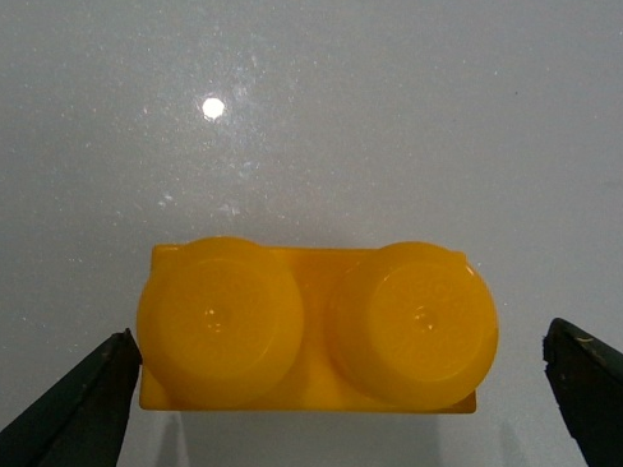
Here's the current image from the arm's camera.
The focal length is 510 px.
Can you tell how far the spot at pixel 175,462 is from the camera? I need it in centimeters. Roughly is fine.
14
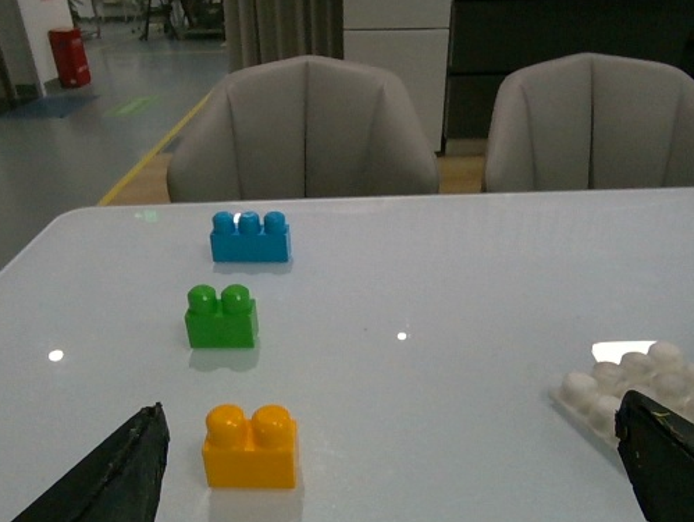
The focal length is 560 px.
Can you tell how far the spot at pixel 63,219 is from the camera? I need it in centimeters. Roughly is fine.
86
